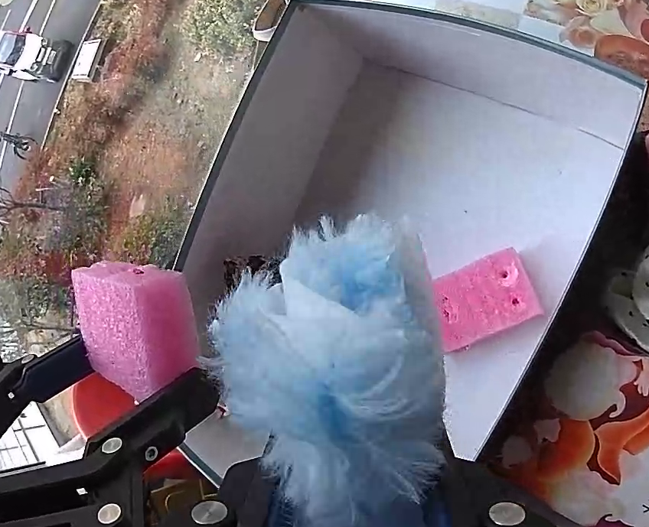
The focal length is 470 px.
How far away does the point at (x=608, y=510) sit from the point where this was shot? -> Somewhere near 174 mm.
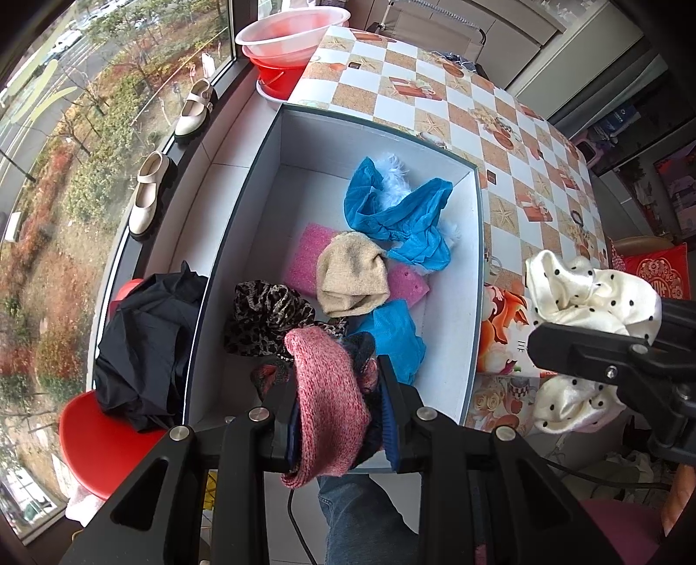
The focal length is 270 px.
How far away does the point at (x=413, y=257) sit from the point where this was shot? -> Somewhere near 220 mm.
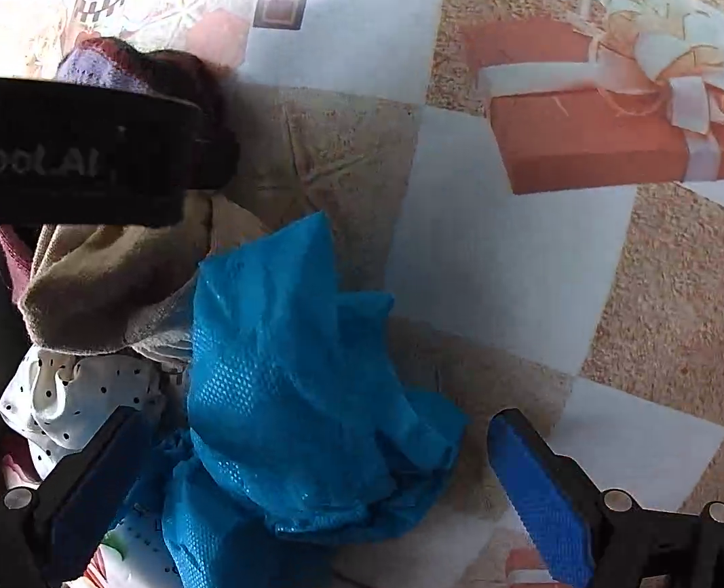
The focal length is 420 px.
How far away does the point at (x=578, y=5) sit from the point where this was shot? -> Somewhere near 88 mm.
